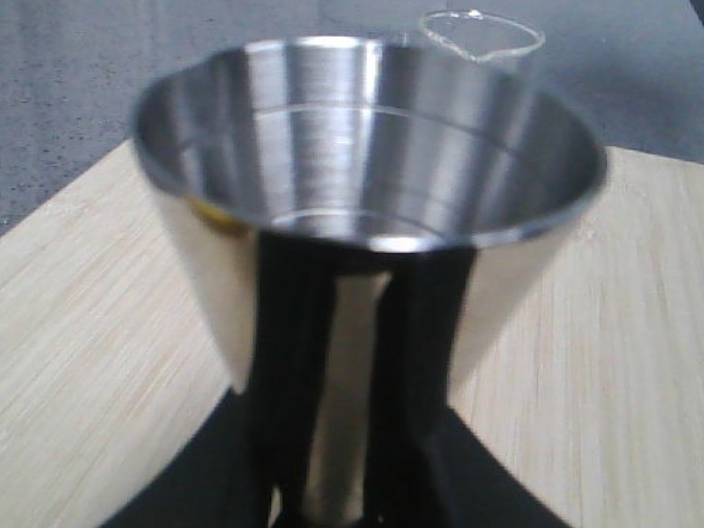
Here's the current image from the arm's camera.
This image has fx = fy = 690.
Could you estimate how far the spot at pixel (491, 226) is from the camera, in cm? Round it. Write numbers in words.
ten centimetres
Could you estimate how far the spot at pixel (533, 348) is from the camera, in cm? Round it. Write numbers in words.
twenty-two centimetres
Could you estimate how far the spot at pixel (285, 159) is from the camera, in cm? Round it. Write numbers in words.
ten centimetres
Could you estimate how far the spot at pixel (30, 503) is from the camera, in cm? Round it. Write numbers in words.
sixteen centimetres
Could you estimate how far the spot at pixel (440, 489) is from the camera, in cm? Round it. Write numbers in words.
seven centimetres
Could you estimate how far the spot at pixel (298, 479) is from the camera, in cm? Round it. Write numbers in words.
nine centimetres
